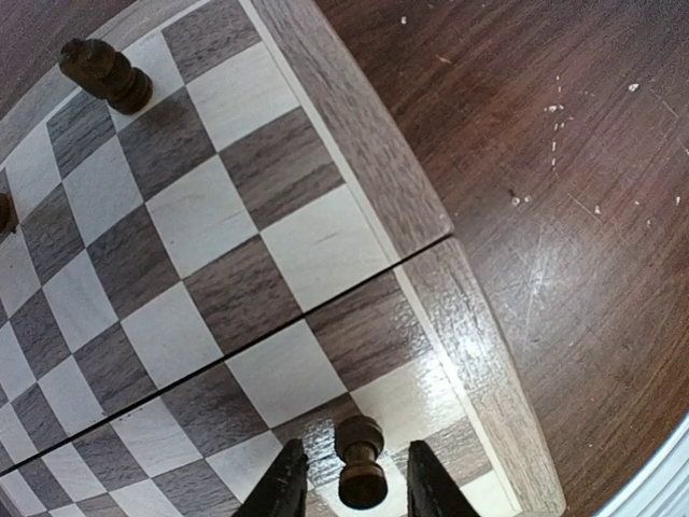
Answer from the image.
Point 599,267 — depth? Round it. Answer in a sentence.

Point 599,267 is at a depth of 5in.

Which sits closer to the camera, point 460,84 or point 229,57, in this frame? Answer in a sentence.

Of point 460,84 and point 229,57, the shallower in depth is point 229,57.

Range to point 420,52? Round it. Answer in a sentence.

Relative to the camera, point 420,52 sits at a depth of 5in.

